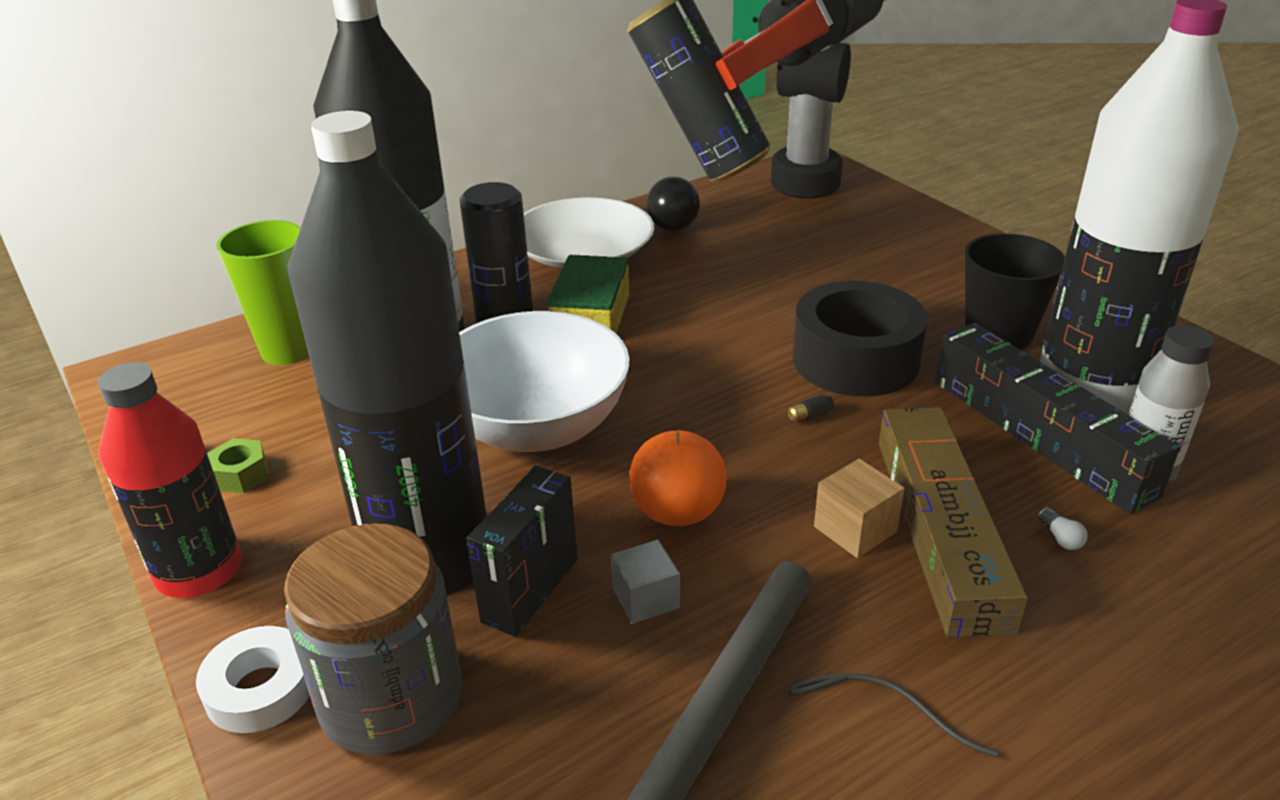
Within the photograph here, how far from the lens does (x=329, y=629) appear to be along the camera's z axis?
53.0 cm

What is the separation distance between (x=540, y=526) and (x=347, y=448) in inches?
4.97

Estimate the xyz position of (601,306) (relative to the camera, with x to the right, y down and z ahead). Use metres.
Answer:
(-0.034, -0.082, 0.910)

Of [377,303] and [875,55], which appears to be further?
[875,55]

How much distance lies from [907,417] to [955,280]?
0.286 metres

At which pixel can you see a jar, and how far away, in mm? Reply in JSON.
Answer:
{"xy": [374, 637], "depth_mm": 537}

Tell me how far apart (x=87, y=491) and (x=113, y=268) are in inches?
32.17

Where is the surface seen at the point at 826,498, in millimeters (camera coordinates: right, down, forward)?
(127, 67, 711)

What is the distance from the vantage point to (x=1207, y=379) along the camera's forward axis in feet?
2.363

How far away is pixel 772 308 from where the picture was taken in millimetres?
976

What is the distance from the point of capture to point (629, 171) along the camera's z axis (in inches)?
55.30

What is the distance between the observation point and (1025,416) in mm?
794

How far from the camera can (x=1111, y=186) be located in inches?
28.42

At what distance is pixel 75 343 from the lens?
3.662ft

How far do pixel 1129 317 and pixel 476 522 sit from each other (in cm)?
49.2

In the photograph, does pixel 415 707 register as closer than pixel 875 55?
Yes

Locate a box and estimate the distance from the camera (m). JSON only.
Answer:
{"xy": [523, 549], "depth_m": 0.637}

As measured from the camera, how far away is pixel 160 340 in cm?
95.6

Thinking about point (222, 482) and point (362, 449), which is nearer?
point (362, 449)
